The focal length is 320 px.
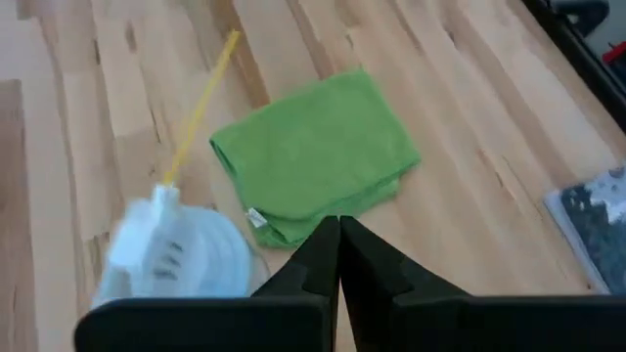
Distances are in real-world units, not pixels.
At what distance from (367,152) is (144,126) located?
25.0 cm

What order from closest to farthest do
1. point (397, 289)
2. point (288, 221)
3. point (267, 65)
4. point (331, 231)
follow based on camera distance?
point (397, 289) < point (331, 231) < point (288, 221) < point (267, 65)

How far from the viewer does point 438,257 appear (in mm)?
326

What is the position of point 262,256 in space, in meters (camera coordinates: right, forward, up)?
(-0.047, 0.316, -0.077)

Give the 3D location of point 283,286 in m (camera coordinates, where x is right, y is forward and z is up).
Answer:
(-0.005, 0.060, -0.021)

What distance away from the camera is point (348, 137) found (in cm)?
34.8

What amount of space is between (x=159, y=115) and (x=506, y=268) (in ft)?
1.347

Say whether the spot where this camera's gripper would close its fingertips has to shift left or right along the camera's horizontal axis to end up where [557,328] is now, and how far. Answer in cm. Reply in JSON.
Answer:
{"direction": "right", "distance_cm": 1.7}

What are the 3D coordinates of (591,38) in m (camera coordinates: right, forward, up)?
(0.381, 0.431, 0.190)

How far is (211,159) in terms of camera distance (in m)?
0.349

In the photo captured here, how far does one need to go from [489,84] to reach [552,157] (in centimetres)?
11.7

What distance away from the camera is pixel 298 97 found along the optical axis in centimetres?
36.3

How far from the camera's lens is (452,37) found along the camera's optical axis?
43.4 centimetres

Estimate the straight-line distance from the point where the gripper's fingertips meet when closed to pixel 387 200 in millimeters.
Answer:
246

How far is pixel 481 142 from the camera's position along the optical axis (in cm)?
37.8

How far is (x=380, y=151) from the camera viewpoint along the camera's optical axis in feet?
1.131

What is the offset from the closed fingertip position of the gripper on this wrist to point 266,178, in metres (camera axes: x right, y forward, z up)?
(-0.055, 0.213, 0.019)

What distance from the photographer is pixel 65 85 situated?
371 mm

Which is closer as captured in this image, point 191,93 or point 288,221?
point 288,221

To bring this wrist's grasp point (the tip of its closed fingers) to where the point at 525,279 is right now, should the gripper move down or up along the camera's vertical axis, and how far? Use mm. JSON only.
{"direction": "down", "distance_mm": 84}

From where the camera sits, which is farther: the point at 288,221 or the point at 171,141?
the point at 171,141

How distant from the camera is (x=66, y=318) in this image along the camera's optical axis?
28.5cm

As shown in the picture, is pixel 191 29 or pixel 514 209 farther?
pixel 191 29

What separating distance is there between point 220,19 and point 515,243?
447 millimetres

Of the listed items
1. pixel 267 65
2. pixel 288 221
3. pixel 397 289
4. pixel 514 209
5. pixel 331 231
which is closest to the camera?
pixel 397 289

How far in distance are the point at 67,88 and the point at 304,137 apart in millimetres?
286

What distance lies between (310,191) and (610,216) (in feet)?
1.086
